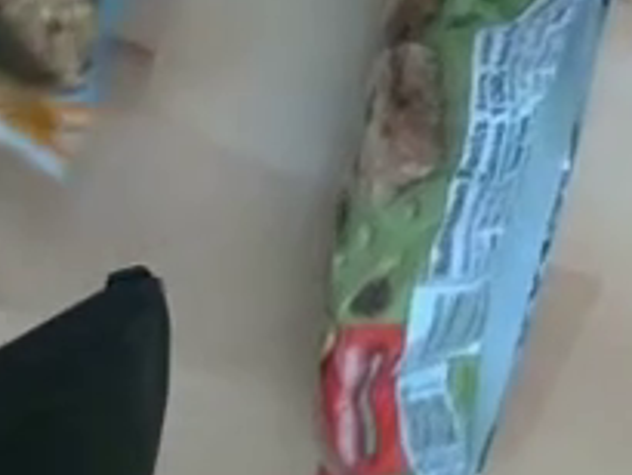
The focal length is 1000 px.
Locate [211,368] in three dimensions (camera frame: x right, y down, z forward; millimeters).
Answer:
(-20, 25, 202)

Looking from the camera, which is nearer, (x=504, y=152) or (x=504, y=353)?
(x=504, y=152)

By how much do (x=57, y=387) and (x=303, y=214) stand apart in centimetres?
11.4

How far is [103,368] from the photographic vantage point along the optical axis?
3.43 inches

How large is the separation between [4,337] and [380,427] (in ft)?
0.243

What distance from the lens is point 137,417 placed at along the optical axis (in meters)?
0.096

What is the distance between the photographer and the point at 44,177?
18.7 cm

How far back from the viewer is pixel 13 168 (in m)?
0.186

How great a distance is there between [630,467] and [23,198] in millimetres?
136

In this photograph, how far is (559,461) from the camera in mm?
213

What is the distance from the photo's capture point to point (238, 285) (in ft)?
0.642

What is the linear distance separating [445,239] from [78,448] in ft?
0.326

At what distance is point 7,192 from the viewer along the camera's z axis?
0.616 feet

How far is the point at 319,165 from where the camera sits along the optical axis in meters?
0.187

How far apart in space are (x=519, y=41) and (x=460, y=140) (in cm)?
1.9

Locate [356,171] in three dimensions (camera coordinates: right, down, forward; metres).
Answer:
(0.007, -0.012, 0.171)

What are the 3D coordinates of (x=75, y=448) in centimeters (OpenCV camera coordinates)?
(-1.9, 1.6, 8.3)

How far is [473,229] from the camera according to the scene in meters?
0.173
